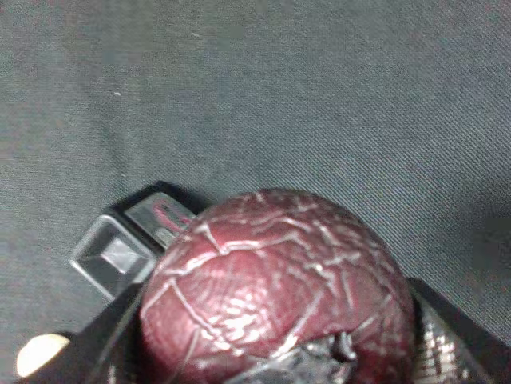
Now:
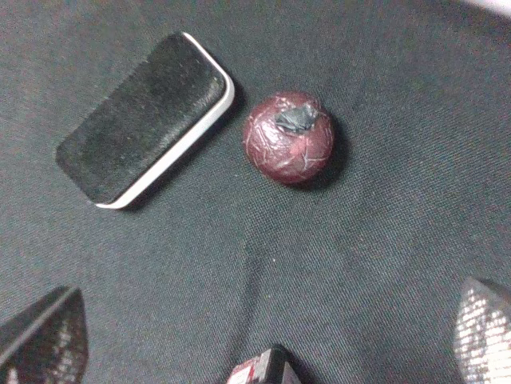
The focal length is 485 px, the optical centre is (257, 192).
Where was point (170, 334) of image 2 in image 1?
[47, 213]
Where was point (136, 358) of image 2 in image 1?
[27, 247]
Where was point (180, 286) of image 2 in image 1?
[35, 162]
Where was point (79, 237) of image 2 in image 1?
out of view
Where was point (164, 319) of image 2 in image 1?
[35, 200]
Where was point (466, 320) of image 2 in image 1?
on the gripper
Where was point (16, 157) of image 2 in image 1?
out of view
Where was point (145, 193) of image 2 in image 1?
out of view
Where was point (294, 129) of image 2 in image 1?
out of view
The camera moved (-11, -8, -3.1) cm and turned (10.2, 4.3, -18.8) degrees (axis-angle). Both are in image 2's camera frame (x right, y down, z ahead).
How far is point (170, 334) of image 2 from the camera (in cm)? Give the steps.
Match in image 1: (47, 213)
Lens distortion: small
Without the rotation = (47, 213) rotated by (-10.2, -4.3, 18.8) degrees = (-10, 223)
Disparity in x = -10 - 170 = -180 px
Pixels from centre = -10 - 257 = -267 px
Depth = (focal length × move right - pixels from centre × move ahead) / disparity = (485 × (-11) - (-267) × (-3.1)) / (-180) = (-5335 - 827.7) / (-180) = -6162.7 / (-180) = 34.2 cm
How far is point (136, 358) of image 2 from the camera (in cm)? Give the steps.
Match in image 1: (27, 247)
Lens distortion: small
Without the rotation = (27, 247) rotated by (-10.2, -4.3, 18.8) degrees = (-45, 250)
Disparity in x = -45 - 136 = -181 px
Pixels from centre = -45 - 257 = -302 px
Depth = (focal length × move right - pixels from centre × move ahead) / disparity = (485 × (-11) - (-302) × (-3.1)) / (-181) = (-5335 - 936.2) / (-181) = -6271.2 / (-181) = 34.6 cm
